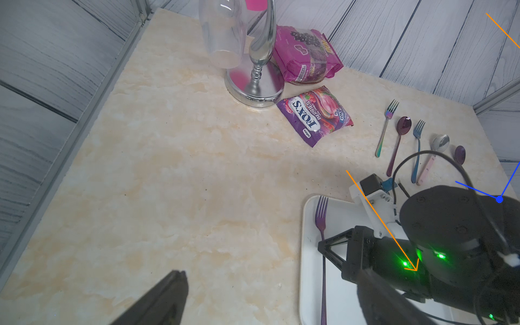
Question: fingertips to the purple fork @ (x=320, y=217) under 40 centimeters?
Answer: yep

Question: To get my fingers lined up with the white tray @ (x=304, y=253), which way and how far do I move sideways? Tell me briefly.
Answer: Something like 7.0 centimeters to the right.

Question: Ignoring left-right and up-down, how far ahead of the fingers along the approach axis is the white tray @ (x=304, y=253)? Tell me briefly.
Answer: I'd say 15.8 centimeters.

